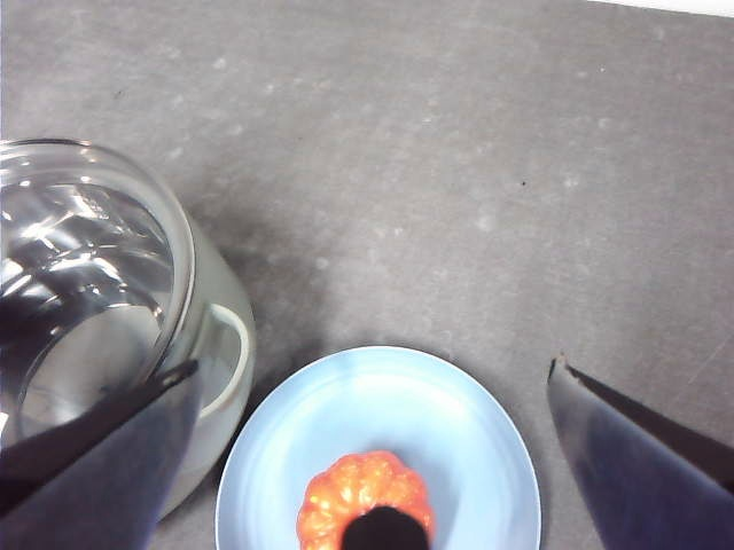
(1) what move, relative to the hand itself, reaches the blue plate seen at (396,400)
1) right by 0.6 inches, down by 5.8 inches, forward by 7.8 inches
2) right by 0.6 inches, up by 5.8 inches, forward by 7.8 inches
Solution: 1) right by 0.6 inches, down by 5.8 inches, forward by 7.8 inches
(2) Need depth of the pumpkin from the camera.
1) 6.0 inches
2) 22.5 inches
3) 11.6 inches
Solution: 3) 11.6 inches
(3) What would it take, sideways and vertically, for the arm to point at the pumpkin?
1) left by 0.2 inches, up by 5.7 inches
2) left by 0.2 inches, down by 5.7 inches
Solution: 2) left by 0.2 inches, down by 5.7 inches
